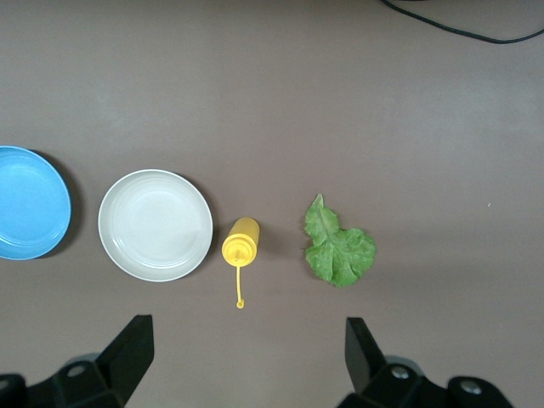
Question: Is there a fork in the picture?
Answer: No, there is no fork in view.

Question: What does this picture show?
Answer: A blue plate, a white plate, a yellow squeeze bottle and a green leaf lie in a row on a grey-brown surface, with black gripper parts at the bottom and a dark cable at the top.

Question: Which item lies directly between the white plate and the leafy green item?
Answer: The yellow bottle is between them.

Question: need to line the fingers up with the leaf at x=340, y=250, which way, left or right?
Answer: Right.

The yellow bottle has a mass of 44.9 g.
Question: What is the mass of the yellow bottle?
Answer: 44.9 g

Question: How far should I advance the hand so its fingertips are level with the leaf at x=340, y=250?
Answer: Roughly 41.2 centimetres.

